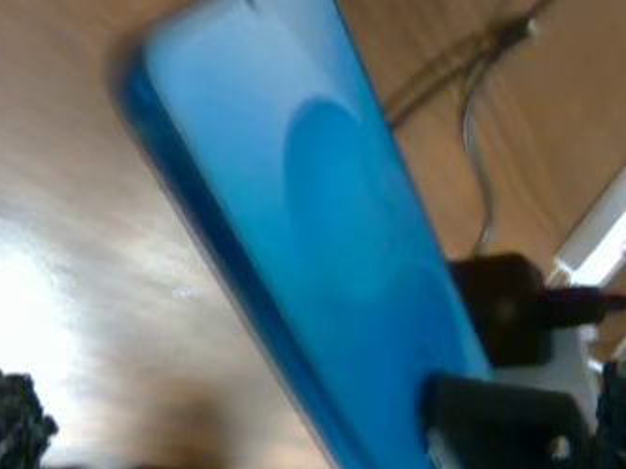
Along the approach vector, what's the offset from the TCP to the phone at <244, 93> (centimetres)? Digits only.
3.2
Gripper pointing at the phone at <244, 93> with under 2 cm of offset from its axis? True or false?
False.
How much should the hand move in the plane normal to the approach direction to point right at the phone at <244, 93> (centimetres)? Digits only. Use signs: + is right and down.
[-1.3, -4.0]
